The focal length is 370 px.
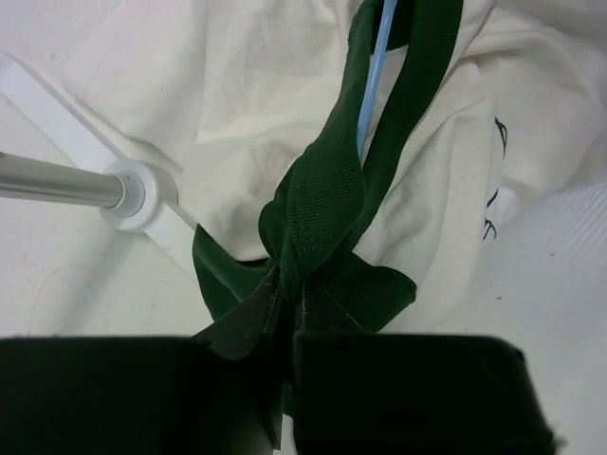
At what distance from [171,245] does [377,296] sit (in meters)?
0.18

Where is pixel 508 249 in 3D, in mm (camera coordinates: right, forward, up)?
(138, 251, -12)

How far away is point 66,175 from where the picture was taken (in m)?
0.22

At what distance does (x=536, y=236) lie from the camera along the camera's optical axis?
0.809ft

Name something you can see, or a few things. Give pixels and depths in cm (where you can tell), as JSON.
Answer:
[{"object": "pale-blue hanger", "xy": [373, 85]}, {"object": "t-shirt", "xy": [327, 194], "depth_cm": 11.6}]

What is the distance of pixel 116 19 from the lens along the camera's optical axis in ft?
1.02

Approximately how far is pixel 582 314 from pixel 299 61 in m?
0.26

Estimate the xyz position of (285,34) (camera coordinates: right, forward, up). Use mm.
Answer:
(-14, 249, 134)

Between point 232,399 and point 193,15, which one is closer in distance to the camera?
point 232,399

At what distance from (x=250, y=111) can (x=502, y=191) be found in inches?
6.85

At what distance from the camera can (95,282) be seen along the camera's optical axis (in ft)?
1.07

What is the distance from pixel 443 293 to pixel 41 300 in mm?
351

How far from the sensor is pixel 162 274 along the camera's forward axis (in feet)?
1.02

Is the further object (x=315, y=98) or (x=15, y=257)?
(x=15, y=257)

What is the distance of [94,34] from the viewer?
1.042 feet

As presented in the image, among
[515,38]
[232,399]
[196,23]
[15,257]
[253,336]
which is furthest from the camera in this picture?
[15,257]

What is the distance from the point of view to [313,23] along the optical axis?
0.817ft

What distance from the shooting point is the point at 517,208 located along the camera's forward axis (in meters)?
0.23
